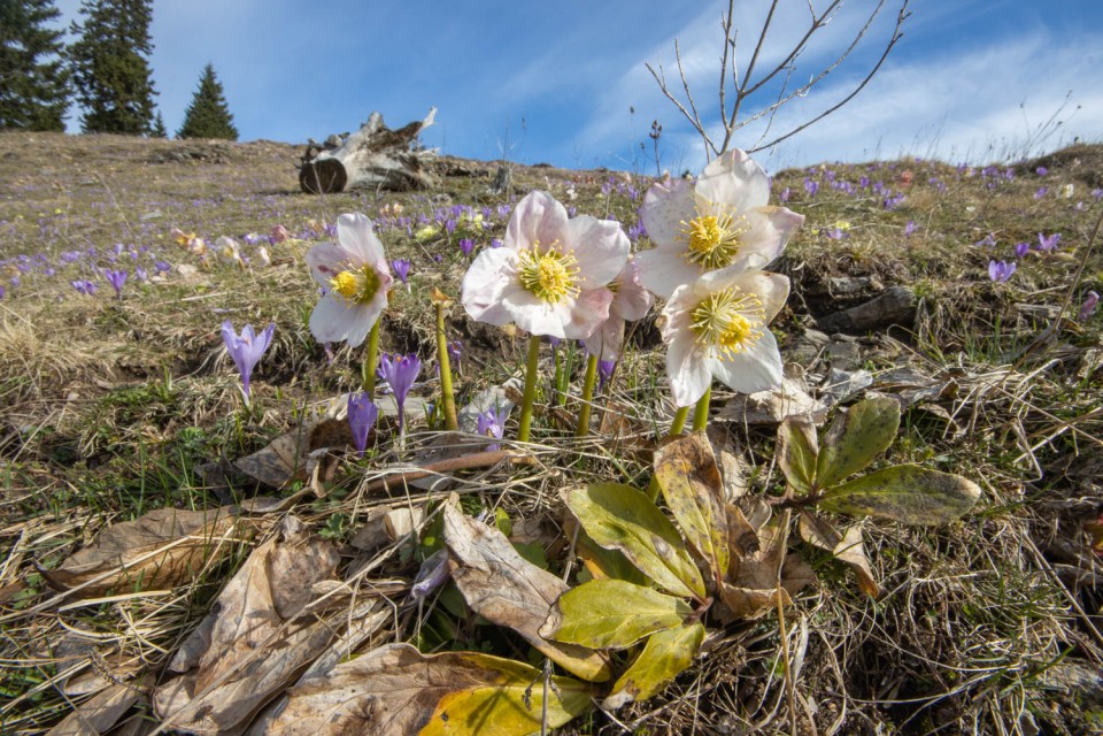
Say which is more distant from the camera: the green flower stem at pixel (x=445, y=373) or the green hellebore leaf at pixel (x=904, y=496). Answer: green flower stem
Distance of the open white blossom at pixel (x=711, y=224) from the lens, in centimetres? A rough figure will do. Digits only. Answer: 27
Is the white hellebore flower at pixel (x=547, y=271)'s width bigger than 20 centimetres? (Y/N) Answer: N
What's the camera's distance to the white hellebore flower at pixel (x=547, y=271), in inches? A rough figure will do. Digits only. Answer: 11
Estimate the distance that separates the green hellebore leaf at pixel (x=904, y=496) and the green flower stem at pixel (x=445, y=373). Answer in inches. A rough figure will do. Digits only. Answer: 9
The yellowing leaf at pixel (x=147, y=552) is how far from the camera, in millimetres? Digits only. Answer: 292
